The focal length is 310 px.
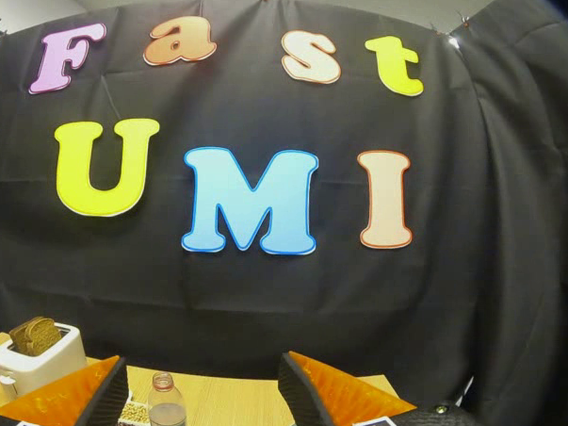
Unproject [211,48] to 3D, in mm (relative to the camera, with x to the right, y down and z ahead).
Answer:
(-184, -587, 804)

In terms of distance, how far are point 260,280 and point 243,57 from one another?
73.8 centimetres

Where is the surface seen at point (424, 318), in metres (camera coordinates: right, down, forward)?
(0.451, 0.338, 0.808)

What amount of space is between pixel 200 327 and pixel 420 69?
120.9cm

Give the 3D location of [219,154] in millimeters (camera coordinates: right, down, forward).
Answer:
(-165, -178, 776)

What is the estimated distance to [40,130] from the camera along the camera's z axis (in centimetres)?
66.3

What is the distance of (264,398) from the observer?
0.561 metres

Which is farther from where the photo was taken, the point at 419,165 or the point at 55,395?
the point at 419,165

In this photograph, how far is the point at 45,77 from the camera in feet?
2.173

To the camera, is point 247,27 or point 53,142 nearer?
point 53,142

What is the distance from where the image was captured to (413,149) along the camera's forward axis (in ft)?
2.830

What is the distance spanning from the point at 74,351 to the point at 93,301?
26.8 centimetres

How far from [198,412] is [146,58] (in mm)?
1090

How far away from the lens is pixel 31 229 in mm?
659

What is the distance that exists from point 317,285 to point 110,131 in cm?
75.2

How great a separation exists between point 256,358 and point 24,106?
112.9 centimetres

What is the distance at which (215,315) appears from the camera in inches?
29.32

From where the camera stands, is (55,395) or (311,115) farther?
(311,115)

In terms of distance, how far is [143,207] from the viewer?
74.0cm

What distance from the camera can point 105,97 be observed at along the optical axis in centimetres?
73.5

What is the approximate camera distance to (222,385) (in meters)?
0.593
